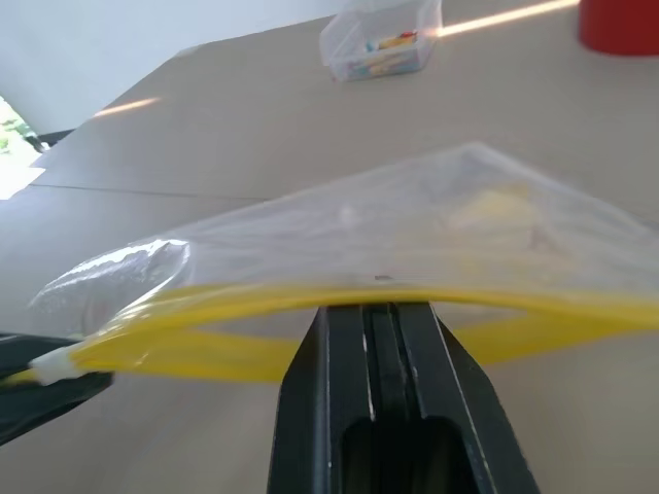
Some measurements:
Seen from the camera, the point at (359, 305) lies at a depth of 7.6 centimeters.
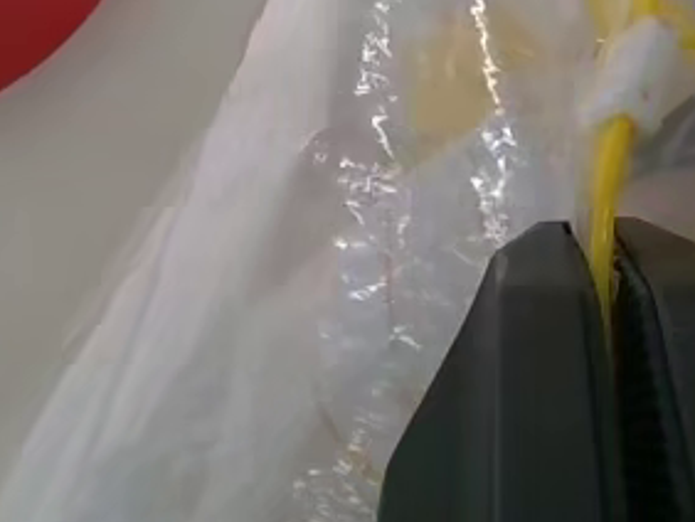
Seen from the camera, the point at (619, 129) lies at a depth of 8.7 centimeters.
